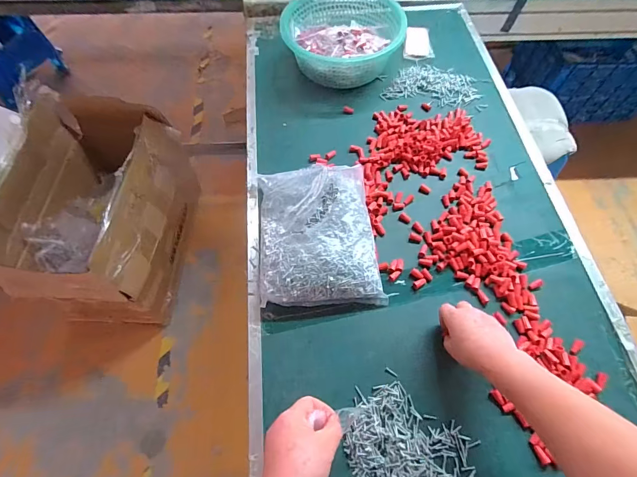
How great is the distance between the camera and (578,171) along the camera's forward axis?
1859 mm

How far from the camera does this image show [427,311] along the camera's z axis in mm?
587

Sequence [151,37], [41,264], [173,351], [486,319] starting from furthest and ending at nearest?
[151,37], [173,351], [41,264], [486,319]

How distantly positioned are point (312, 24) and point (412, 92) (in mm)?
300

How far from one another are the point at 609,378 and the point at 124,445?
1320mm

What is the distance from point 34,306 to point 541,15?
1870 millimetres

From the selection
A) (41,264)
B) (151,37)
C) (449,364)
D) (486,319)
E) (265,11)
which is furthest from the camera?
(151,37)

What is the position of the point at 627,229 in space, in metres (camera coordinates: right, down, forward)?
(1.343, -0.039, 1.539)

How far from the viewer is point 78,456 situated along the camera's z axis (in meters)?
1.133

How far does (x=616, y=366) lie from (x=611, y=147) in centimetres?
164.5

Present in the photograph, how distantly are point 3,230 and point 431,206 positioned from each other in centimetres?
119.5

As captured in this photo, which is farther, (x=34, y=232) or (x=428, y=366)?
(x=34, y=232)

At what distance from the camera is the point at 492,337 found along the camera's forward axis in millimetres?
455

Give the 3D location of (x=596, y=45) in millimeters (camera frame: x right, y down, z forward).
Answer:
(1295, -900, 1649)

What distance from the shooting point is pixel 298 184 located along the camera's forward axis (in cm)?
62.9

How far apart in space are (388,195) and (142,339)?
3.464ft

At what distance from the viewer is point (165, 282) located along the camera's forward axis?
1225mm

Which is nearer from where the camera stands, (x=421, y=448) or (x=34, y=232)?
(x=421, y=448)

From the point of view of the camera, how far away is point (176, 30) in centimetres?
204.2

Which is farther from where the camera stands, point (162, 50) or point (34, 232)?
point (162, 50)

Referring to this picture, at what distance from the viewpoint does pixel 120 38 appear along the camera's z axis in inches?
79.15

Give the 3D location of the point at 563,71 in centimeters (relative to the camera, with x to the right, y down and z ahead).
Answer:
(109.2, -74.7, 157.8)

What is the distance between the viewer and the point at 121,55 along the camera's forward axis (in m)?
2.026
